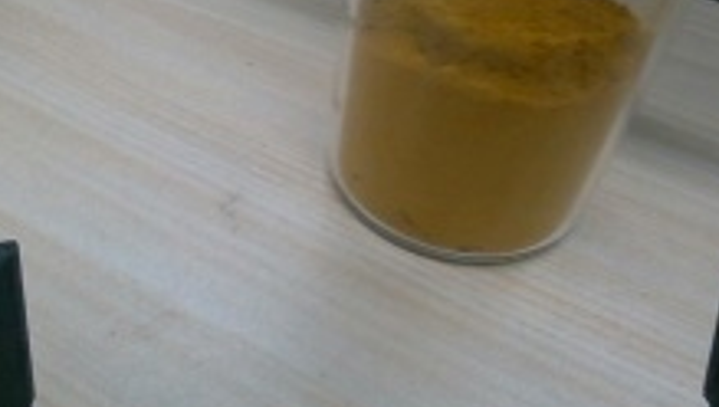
(1) Determine whether the spot at pixel (73, 237) is located at a distance greater than 25 cm from the camera. (Y/N)
Solution: N
(2) The spot at pixel (192, 14) is how far from the camera?
Solution: Its depth is about 19.8 cm.
(3) Can you tell how far the spot at pixel (64, 129) is from the camera?
Solution: It's roughly 16.1 cm from the lens.
(4) Which one is closer to the lens, the spot at pixel (306, 329) or the spot at pixel (270, 24), in this image?
Solution: The spot at pixel (306, 329) is closer.
(5) How far does the spot at pixel (270, 24) sit from the spot at pixel (264, 57)?
Solution: About 1.5 cm.
